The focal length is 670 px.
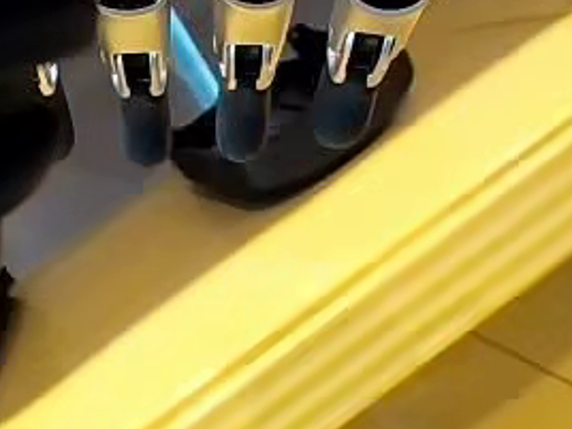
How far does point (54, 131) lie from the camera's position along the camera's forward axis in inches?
2.70

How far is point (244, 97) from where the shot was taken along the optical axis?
0.19 m

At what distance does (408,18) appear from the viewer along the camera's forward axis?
151 millimetres

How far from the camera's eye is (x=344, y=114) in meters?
0.18

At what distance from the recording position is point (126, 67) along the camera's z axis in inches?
7.08

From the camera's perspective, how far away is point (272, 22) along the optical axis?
169mm

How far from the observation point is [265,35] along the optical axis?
0.17m

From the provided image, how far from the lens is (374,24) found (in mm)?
153

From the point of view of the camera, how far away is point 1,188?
0.06 meters
